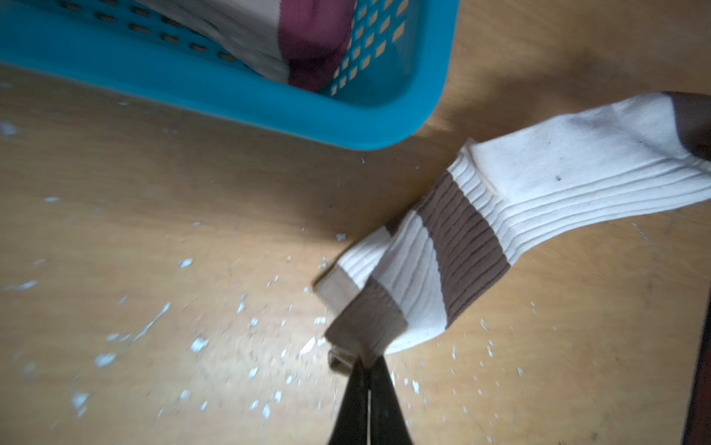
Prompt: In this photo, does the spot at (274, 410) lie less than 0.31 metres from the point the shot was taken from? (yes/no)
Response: yes

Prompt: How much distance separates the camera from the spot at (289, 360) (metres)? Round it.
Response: 0.19 metres

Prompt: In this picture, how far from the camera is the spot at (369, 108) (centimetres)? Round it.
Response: 9 centimetres

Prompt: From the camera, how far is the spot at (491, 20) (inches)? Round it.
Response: 8 inches

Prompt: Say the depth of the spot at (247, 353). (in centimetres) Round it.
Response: 18 centimetres

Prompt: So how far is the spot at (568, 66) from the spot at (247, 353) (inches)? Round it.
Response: 15 inches

